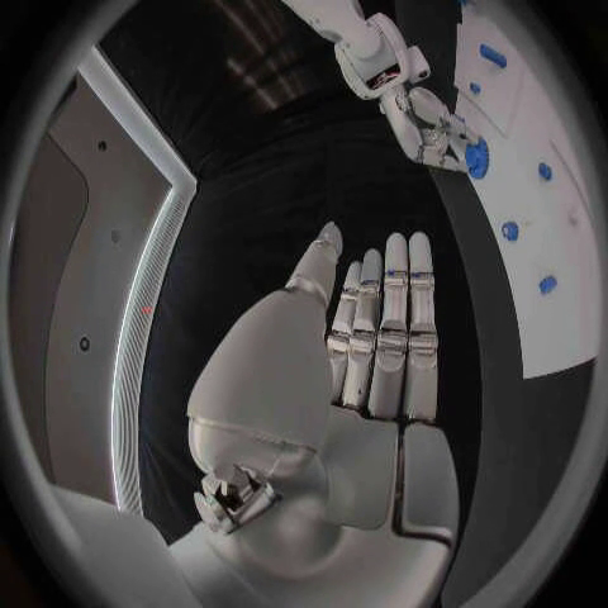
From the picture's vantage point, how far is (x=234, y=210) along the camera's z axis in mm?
1012

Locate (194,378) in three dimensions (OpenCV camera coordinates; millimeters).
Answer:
(-563, 295, 729)

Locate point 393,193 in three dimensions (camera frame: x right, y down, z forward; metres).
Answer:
(0.414, -0.429, 0.712)

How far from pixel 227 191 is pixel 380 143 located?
1101 mm

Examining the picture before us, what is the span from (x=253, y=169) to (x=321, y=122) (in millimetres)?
599

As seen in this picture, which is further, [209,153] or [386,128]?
[209,153]

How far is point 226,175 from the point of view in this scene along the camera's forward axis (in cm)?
123.0

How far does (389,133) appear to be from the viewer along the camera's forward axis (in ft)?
2.803

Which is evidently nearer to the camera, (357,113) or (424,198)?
(424,198)

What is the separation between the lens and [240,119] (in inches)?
41.01

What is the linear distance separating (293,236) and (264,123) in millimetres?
1015

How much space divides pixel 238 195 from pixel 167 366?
99.8 cm

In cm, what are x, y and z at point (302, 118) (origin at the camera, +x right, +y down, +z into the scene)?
(-4.0, -117.5, 106.9)

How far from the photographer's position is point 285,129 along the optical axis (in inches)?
44.47

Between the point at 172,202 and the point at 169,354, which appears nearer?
the point at 169,354

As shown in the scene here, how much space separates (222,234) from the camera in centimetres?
97.5

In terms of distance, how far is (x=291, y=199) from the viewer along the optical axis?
0.884 meters

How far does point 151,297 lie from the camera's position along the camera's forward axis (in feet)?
3.210

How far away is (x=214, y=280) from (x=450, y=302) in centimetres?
110.0

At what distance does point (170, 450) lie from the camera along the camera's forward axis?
0.654 m

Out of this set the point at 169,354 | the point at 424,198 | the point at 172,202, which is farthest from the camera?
the point at 172,202

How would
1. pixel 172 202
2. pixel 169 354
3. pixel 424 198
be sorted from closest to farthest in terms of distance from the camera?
pixel 424 198 < pixel 169 354 < pixel 172 202

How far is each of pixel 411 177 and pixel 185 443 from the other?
159.2cm
